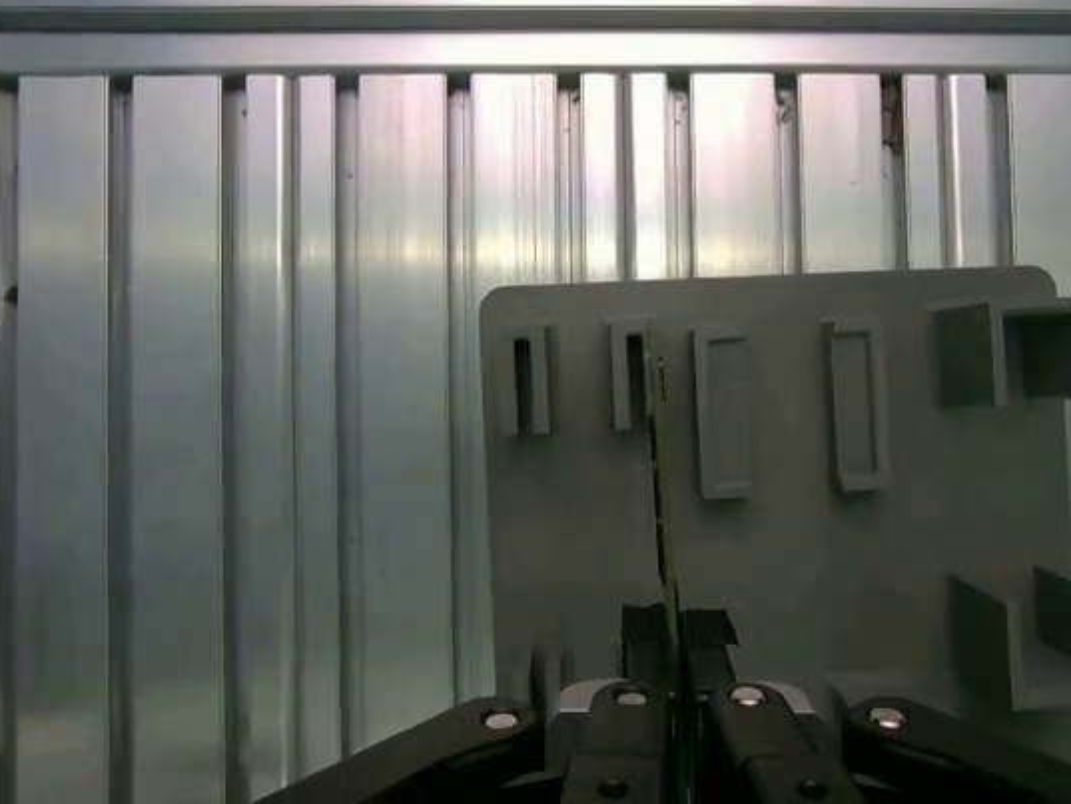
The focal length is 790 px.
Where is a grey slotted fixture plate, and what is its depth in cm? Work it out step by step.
Position in the image: (866, 459)
Endpoints: (491, 531), (1067, 508)
Apparent span = √((1067 − 491)² + (531 − 508)²) = 576 px
Real span ≈ 20.4 cm
Depth = focal length × real span / apparent span = 790 × 20.4 / 576 = 28.0 cm
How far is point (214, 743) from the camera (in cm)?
27.1
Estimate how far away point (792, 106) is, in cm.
29.2
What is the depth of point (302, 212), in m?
0.28
